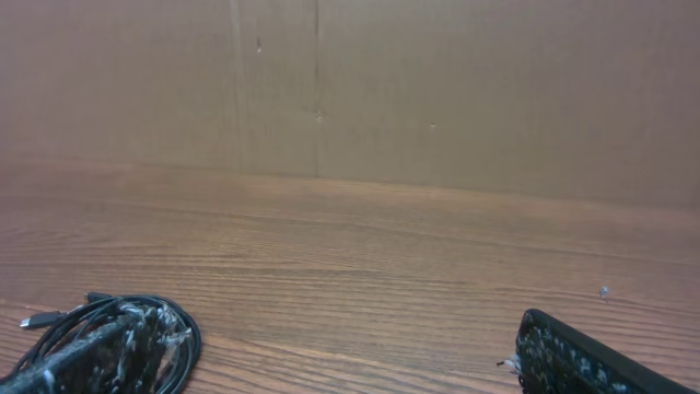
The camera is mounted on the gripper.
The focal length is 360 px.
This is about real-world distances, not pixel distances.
Measured point to point, point <453, 193> and point <574, 288> are 252 mm apart.
In camera coordinates, point <346, 95> has a depth of 592 mm.
Point <453, 193> is at a depth of 601 mm.
